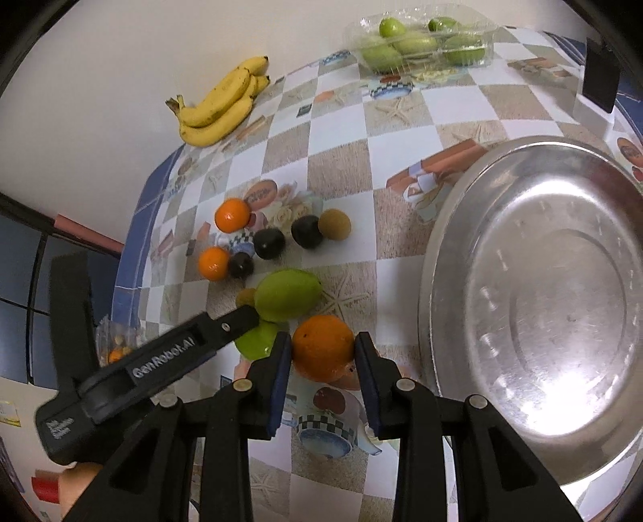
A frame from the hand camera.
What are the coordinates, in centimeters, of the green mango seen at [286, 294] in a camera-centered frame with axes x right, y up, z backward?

(-2.4, -1.3, -17.5)

